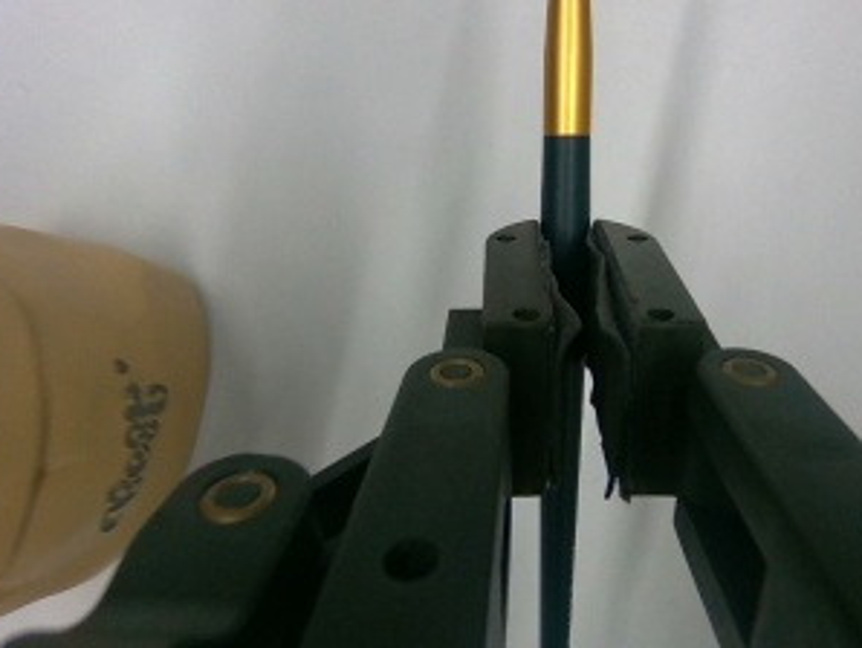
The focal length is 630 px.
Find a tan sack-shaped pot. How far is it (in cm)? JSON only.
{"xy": [62, 342], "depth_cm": 11.2}
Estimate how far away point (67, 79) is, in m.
0.163
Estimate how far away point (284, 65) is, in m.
0.161
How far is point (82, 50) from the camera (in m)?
0.162
